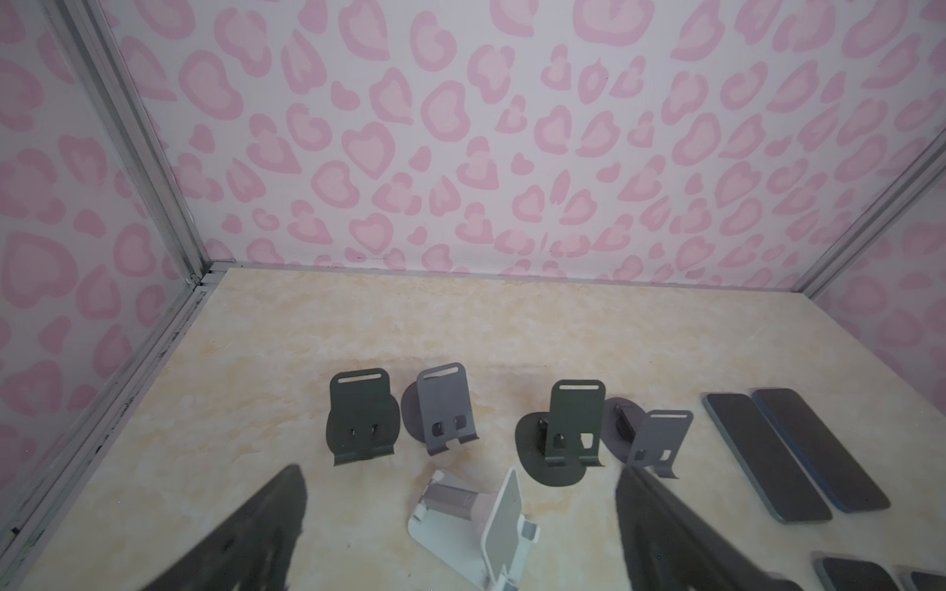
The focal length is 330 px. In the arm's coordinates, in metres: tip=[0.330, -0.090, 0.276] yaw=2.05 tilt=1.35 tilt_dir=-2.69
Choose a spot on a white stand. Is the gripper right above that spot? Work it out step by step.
White stand: pixel (471, 515)
Where the gripper would land: below the image
Gap right in the image ≈ 0.035 m
Gap up in the image ≈ 0.061 m
Image right, in the arm's axes = (cos(yaw), sin(yaw)) = (cos(2.05), sin(2.05)) = (-0.461, 0.887)
Image up, in the arm's axes = (-sin(yaw), cos(yaw)) = (-0.887, -0.461)
Move = gap right × image right + gap up × image up = 0.035 × (-0.461, 0.887) + 0.061 × (-0.887, -0.461) = (-0.070, 0.003) m
Target = tip + move = (0.330, -0.090) + (-0.070, 0.003) = (0.260, -0.087) m
Length of the move = √((-0.070)² + 0.003²) = 0.070 m
Lined up (within 0.02 m)? 0.070 ≥ 0.02, so no
